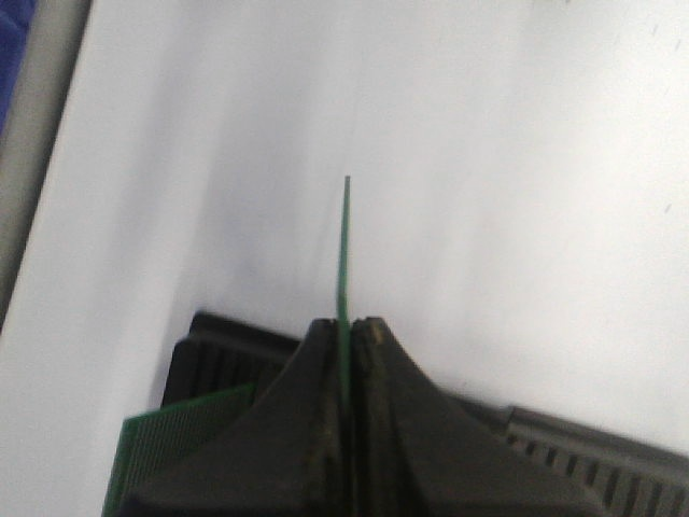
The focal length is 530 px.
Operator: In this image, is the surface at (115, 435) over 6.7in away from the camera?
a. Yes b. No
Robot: a. Yes
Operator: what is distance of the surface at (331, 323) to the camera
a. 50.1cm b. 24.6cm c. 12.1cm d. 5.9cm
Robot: c. 12.1cm
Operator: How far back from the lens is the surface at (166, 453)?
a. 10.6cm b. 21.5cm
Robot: b. 21.5cm
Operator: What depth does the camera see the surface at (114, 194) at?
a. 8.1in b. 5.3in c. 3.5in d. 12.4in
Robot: d. 12.4in
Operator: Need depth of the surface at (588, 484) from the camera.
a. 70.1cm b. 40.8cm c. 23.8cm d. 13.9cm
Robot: c. 23.8cm
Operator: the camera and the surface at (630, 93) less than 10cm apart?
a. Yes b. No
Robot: b. No
